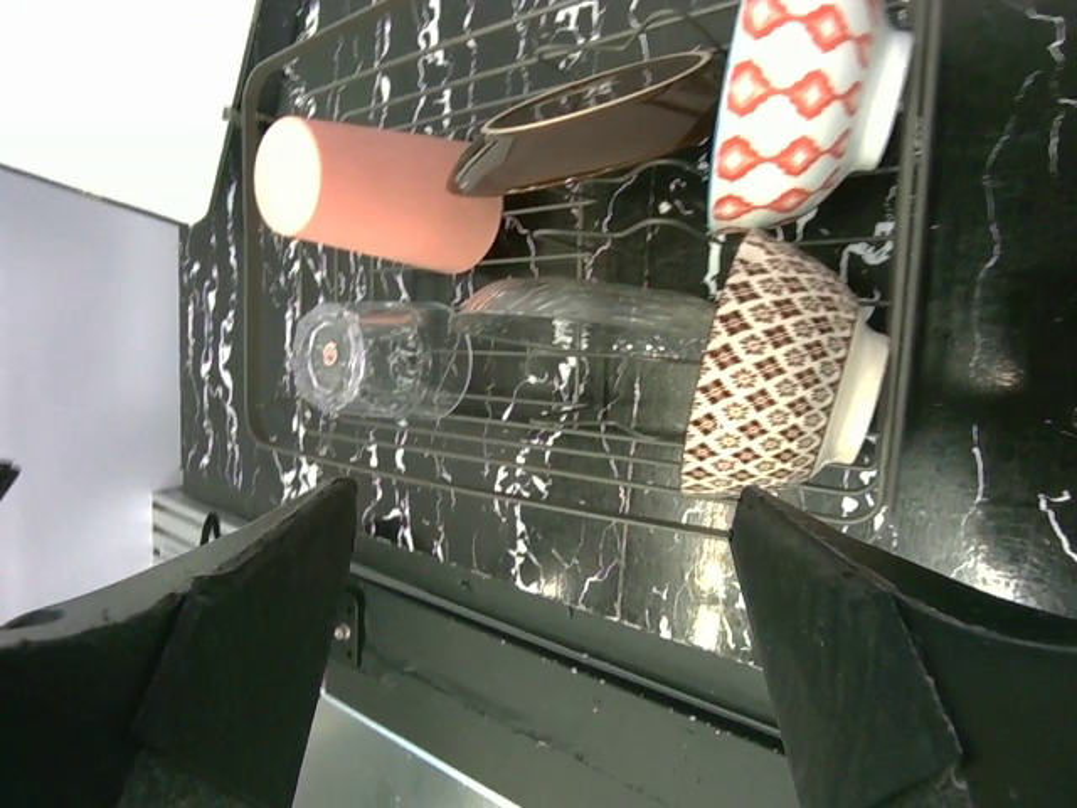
If this photo were rotated 180 degrees, would the cup end up right of centre? yes
If the goal is to get the cup farther from the photo's vertical midline, should I tap its left or right side? right
